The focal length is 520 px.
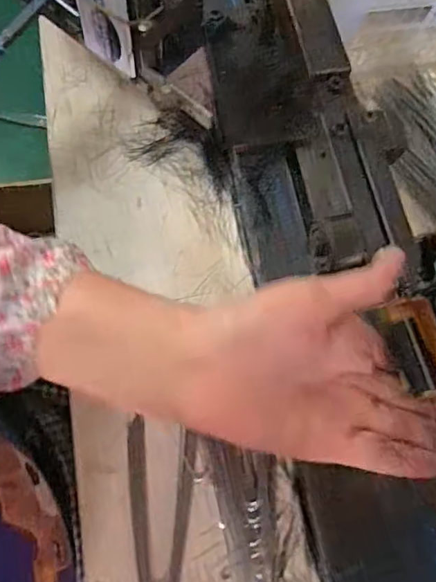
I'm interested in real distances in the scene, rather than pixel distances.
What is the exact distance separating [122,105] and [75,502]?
0.338 m

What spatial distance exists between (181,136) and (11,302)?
25.2 centimetres

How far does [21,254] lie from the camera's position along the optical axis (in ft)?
0.988

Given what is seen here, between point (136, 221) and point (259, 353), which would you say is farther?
point (136, 221)

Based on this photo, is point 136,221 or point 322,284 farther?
point 136,221

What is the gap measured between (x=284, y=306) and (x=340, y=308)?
0.093ft

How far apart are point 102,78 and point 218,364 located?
1.158 ft

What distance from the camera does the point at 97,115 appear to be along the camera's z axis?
1.573 feet

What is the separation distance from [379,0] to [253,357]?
1.091 feet

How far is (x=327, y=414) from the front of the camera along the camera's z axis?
0.272 meters

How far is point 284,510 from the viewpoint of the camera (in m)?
0.413

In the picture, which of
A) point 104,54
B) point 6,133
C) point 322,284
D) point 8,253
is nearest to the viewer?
point 322,284

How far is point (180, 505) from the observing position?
410 mm

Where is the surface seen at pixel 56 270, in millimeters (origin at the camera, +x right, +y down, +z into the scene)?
(-93, -14, 302)

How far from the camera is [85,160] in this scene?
46.8cm

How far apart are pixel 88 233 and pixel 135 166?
0.077 meters

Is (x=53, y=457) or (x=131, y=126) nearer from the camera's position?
(x=53, y=457)

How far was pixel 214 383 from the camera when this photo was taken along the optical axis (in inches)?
10.19

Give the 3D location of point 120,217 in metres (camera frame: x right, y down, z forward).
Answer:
(-0.086, -0.068, 0.454)

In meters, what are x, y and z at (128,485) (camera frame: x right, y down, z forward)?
(-0.066, 0.139, 0.412)

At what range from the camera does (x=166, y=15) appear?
1.179ft

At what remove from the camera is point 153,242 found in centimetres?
45.1

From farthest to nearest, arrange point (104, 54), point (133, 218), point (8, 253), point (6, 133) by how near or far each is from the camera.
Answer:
point (6, 133), point (133, 218), point (104, 54), point (8, 253)
